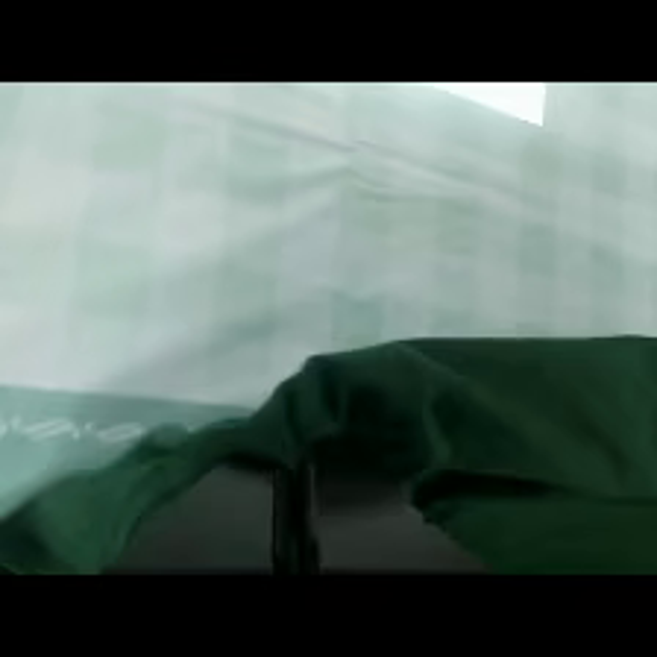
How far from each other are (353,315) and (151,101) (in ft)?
0.550

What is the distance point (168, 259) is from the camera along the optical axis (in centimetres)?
37.6

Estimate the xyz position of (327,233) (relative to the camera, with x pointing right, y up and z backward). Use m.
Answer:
(0.013, 0.065, -0.427)

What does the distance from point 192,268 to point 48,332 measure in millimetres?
83

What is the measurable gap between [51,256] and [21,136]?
0.062 meters

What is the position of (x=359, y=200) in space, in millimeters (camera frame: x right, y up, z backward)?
(33, 87, -441)

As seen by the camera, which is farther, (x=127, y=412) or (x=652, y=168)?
(x=652, y=168)

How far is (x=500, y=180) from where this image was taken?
0.502 metres

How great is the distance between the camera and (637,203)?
0.571 metres

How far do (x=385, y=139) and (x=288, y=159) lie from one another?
7.5 cm

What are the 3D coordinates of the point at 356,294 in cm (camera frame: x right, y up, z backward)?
(3.1, 2.8, -43.2)

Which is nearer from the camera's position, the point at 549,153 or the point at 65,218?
the point at 65,218

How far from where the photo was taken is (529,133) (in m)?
0.521

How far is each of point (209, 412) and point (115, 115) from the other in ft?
0.542

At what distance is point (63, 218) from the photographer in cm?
35.3

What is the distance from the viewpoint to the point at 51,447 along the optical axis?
33.5cm

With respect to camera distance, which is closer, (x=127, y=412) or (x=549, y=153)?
(x=127, y=412)

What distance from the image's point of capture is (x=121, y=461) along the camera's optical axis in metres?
0.350

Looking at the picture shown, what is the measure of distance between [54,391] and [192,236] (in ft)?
0.363

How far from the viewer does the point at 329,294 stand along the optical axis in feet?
1.385

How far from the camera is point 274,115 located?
1.379 ft
